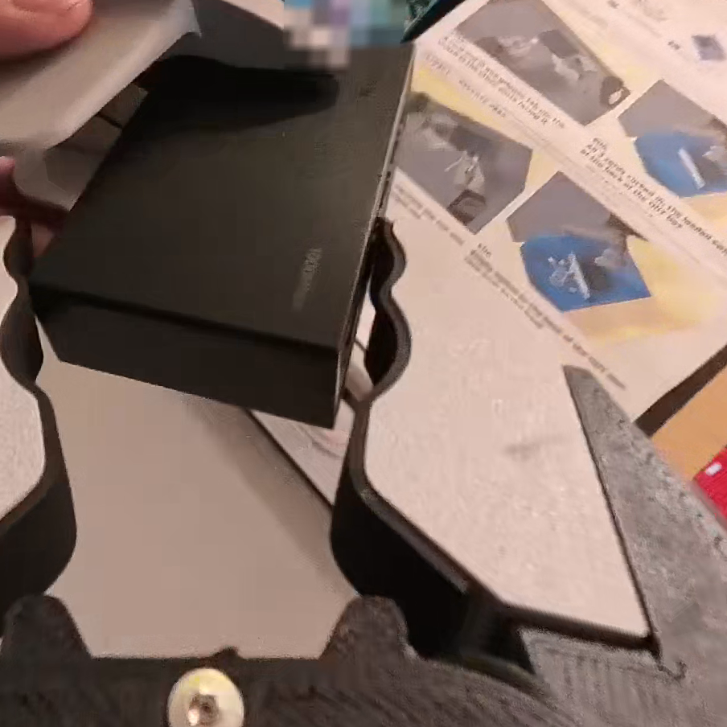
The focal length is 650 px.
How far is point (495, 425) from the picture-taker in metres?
0.088

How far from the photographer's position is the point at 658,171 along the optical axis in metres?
0.500

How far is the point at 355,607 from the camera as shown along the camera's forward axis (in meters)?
0.067

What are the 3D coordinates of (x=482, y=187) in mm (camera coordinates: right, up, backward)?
(78, 128, -477)

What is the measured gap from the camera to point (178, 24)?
11.6 centimetres

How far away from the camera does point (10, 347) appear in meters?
0.085

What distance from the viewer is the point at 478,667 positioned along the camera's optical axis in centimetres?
7.4

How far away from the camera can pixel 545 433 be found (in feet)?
0.291

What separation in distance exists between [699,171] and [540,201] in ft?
0.371

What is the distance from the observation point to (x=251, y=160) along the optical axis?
12.0 centimetres

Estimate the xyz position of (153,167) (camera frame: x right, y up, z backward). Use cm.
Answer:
(-4.1, 3.8, -11.7)

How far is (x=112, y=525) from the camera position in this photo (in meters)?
0.308

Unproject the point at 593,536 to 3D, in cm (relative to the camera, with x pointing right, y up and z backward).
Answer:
(2.2, -1.7, -7.9)
